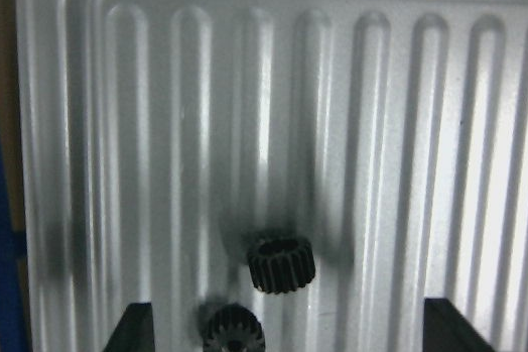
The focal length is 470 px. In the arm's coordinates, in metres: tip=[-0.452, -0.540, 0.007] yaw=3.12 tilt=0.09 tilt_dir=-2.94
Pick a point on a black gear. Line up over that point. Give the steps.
Black gear: pixel (278, 263)
Where the gripper would land: (279, 295)
Error right in the picture ≈ -0.003 m
Error up in the picture ≈ 0.019 m
Picture right, in the arm's axes = (cos(yaw), sin(yaw)) = (cos(3.12), sin(3.12)) = (-1.000, 0.022)
Picture up, in the arm's axes = (-sin(yaw), cos(yaw)) = (-0.022, -1.000)
Move = error right × picture right + error up × picture up = -0.003 × (-1.000, 0.022) + 0.019 × (-0.022, -1.000) = (0.003, -0.019) m
Target = tip + move = (-0.452, -0.540) + (0.003, -0.019) = (-0.449, -0.559) m
Distance to move = √(0.003² + (-0.019)²) = 0.019 m
Lined up before the move (within 0.02 m)? 0.019 < 0.02, so yes
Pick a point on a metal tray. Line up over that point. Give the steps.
Metal tray: pixel (491, 103)
Where the gripper would land: (279, 295)
Error right in the picture ≈ 0.079 m
Error up in the picture ≈ 0.070 m
Picture right, in the arm's axes = (cos(yaw), sin(yaw)) = (cos(3.12), sin(3.12)) = (-1.000, 0.022)
Picture up, in the arm's axes = (-sin(yaw), cos(yaw)) = (-0.022, -1.000)
Move = error right × picture right + error up × picture up = 0.079 × (-1.000, 0.022) + 0.070 × (-0.022, -1.000) = (-0.081, -0.068) m
Target = tip + move = (-0.452, -0.540) + (-0.081, -0.068) = (-0.533, -0.608) m
Distance to move = √((-0.081)² + (-0.068)²) = 0.106 m
Lined up before the move (within 0.02 m)? 0.106 ≥ 0.02, so no
